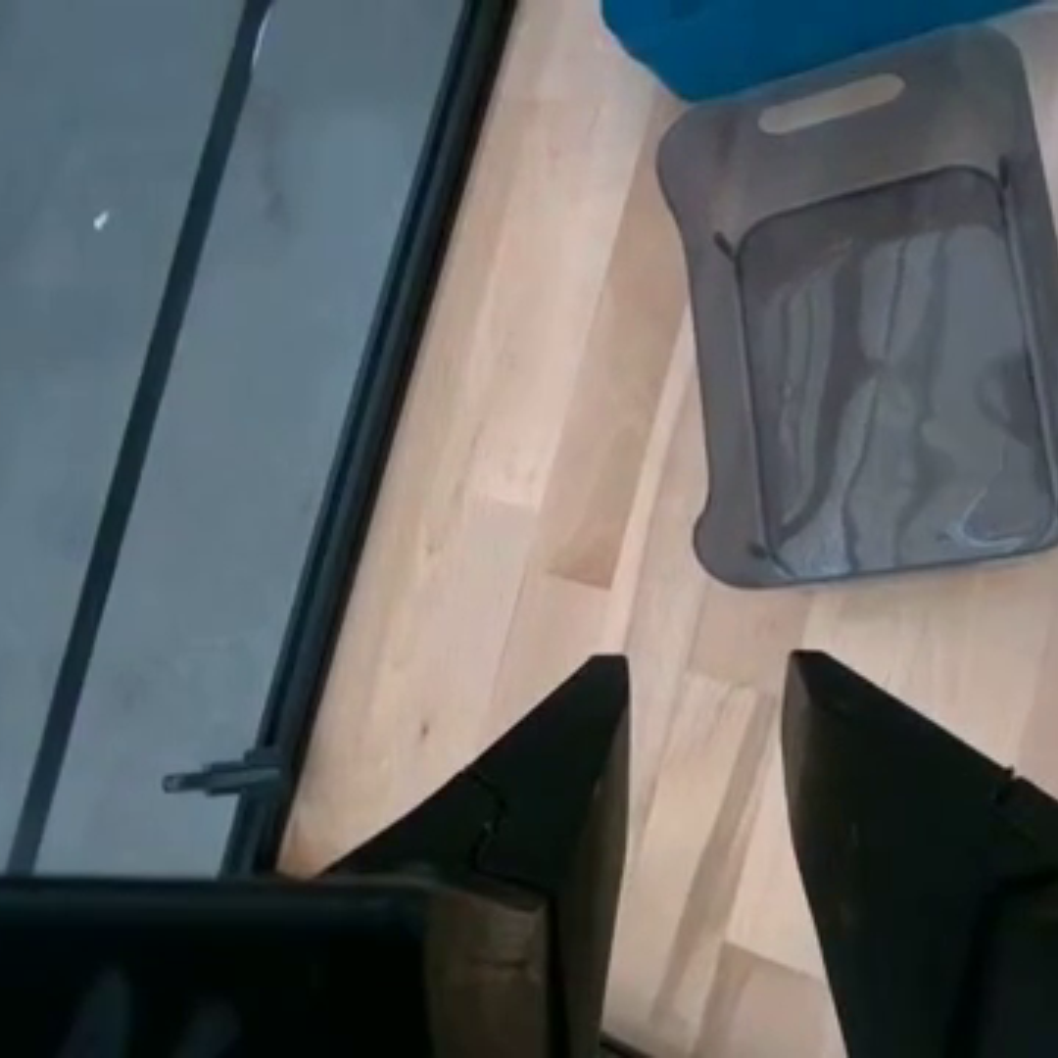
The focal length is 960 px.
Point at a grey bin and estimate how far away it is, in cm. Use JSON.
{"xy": [894, 398], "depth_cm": 41.4}
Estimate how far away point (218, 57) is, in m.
1.957
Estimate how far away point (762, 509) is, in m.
0.428
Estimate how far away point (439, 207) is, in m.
0.520
